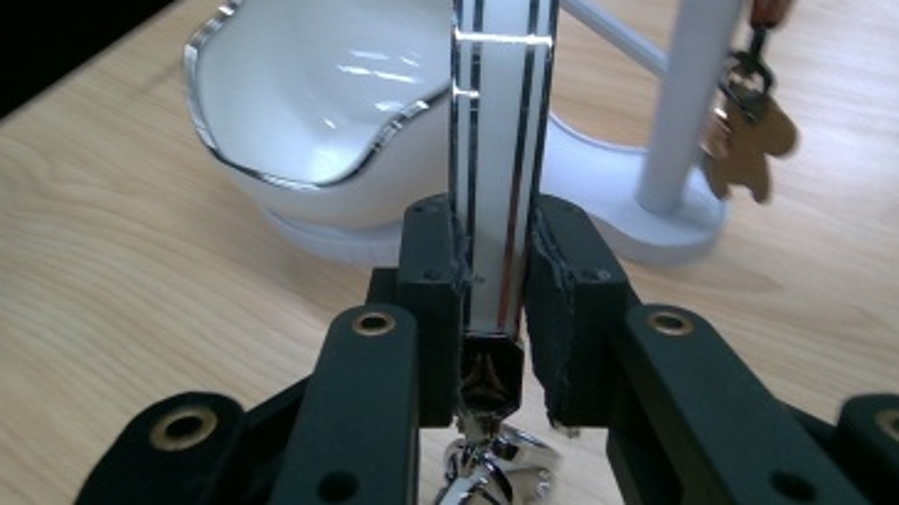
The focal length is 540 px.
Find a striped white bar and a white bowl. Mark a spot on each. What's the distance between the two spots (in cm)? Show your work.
Striped white bar: at (486, 168), depth: about 8.7 cm
White bowl: at (318, 77), depth: about 27.9 cm
Difference across the image: about 9.6 cm
Depth difference = 27.9 - 8.7 = 19.2 cm
Straight-line distance = sqrt(difference across the image^2 + depth difference^2) = sqrt(9.6^2 + 19.2^2) = 21.5 cm
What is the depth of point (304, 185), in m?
0.193
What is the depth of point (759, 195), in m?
0.206
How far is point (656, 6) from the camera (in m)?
0.358
